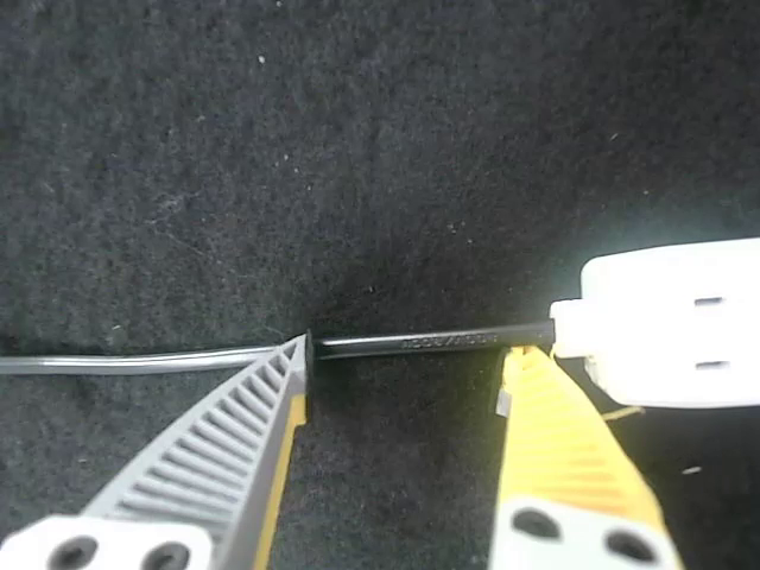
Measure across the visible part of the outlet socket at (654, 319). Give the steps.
Physical size ≈ 2.9 cm
Opposite edges: (654, 248), (654, 406)
Apparent size = 406 - 248 = 158 px
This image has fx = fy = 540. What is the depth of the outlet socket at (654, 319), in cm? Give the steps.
Distance = focal length * physical size / apparent size = 540 * 2.9 / 158 = 9.9 cm
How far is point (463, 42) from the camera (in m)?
0.111
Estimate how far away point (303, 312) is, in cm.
12.2
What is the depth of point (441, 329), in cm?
12.0
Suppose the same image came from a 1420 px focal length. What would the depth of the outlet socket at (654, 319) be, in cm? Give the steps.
Distance = focal length * physical size / apparent size = 1420 * 2.9 / 158 = 26.1 cm
